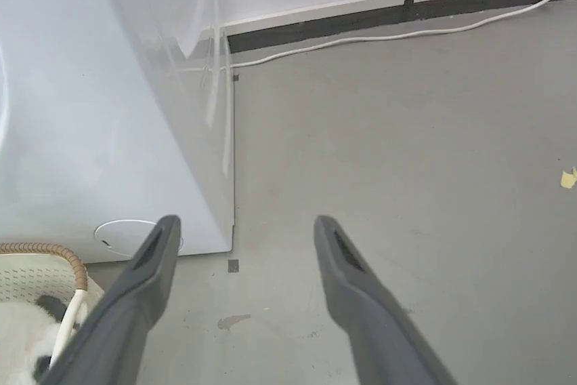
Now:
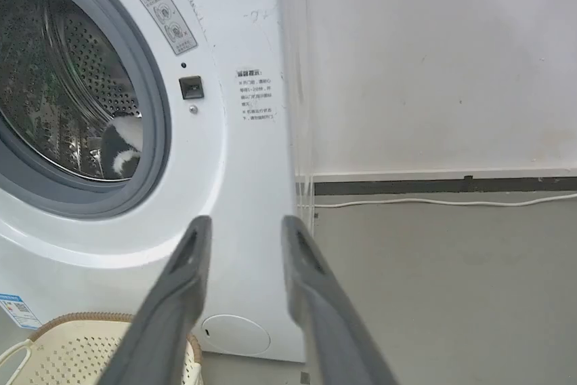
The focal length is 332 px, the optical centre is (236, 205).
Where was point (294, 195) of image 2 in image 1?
[127, 21]
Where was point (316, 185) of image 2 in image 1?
[230, 39]
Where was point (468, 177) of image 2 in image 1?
[409, 1]
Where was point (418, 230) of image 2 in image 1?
[353, 76]
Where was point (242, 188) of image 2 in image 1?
[32, 22]
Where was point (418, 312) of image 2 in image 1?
[354, 171]
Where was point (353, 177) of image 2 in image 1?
[275, 21]
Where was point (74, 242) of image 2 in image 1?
out of view
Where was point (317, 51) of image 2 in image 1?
out of view
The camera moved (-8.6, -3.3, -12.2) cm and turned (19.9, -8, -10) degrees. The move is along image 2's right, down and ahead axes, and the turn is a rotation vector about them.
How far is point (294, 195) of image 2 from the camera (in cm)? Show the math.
Same point in image 1: (127, 21)
Lens distortion: small
Corrected for the turn = (127, 21) rotated by (-19.9, 8, 10) degrees = (205, 145)
Parallax in x = 205 - 294 = -89 px
Pixels from centre = 205 - 236 = -31 px
Depth = (focal length * move right - pixels from centre * move ahead) / parallax = (332 * (-8.6) - (-31) * (-12.2)) / (-89) = (-2855.2 - 378.2) / (-89) = -3233.4 / (-89) = 36.3 cm
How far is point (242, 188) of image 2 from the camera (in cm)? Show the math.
Same point in image 1: (32, 22)
Lens distortion: small
Corrected for the turn = (32, 22) rotated by (-19.9, 8, 10) degrees = (130, 136)
Parallax in x = 130 - 242 = -112 px
Pixels from centre = 130 - 236 = -106 px
Depth = (focal length * move right - pixels from centre * move ahead) / parallax = (332 * (-8.6) - (-106) * (-12.2)) / (-112) = (-2855.2 - 1293.2) / (-112) = -4148.4 / (-112) = 37.0 cm
